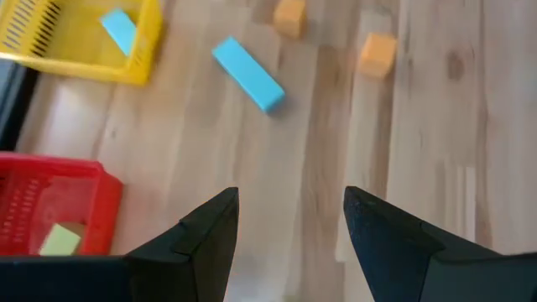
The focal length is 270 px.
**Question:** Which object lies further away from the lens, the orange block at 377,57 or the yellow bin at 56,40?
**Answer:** The yellow bin is further away.

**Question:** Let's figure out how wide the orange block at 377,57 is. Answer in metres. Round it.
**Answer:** Something like 0.03 metres.

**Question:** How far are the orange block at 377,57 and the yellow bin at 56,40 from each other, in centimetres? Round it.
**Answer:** 37 centimetres or so.

